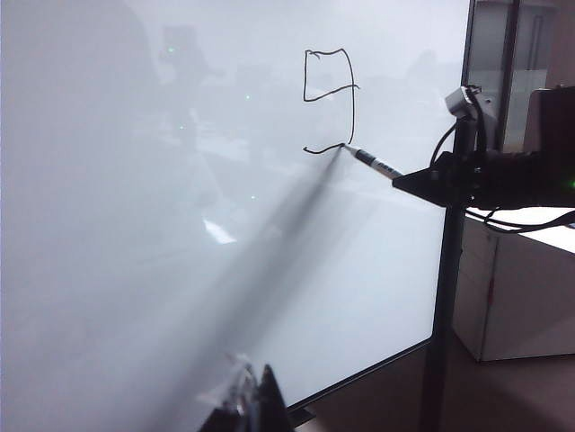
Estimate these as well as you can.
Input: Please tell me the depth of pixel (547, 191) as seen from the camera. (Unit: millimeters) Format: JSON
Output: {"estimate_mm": 388}
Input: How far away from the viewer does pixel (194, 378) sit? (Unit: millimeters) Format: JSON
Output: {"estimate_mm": 519}
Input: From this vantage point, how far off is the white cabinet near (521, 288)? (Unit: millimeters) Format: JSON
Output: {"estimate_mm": 1569}
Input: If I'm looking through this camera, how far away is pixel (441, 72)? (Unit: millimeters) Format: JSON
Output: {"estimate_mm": 624}
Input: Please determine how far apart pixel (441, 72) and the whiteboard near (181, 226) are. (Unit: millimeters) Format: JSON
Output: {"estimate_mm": 453}
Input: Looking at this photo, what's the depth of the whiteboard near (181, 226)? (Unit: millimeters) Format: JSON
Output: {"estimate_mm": 450}
